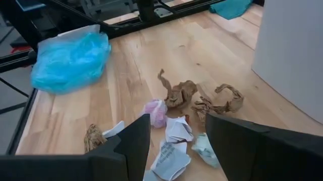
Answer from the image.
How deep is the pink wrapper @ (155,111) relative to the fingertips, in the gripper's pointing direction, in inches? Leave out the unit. 5.9
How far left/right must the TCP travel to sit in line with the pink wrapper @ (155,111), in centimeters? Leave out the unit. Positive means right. -2.3
